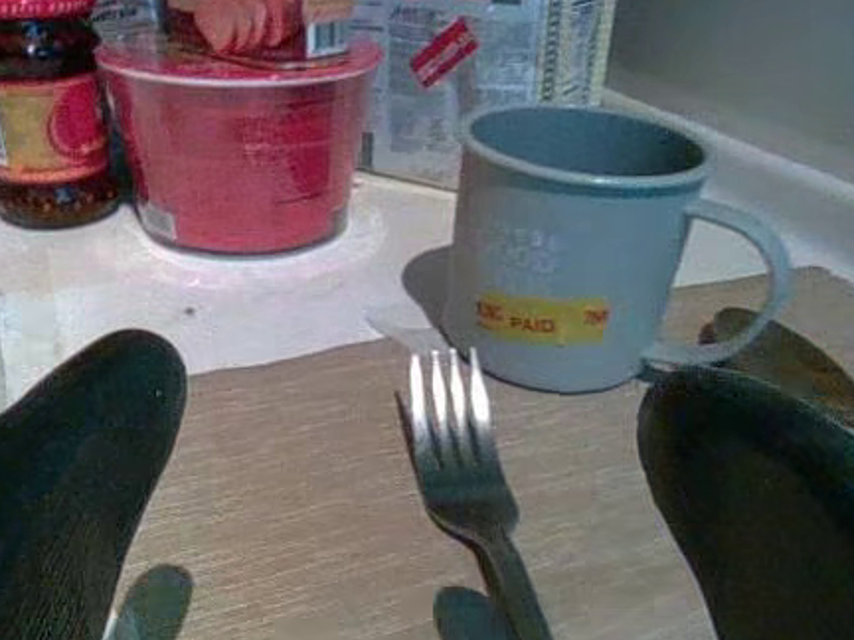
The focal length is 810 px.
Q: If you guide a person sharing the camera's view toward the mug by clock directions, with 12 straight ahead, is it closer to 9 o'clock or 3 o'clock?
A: 3 o'clock
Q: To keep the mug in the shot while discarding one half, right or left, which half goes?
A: left
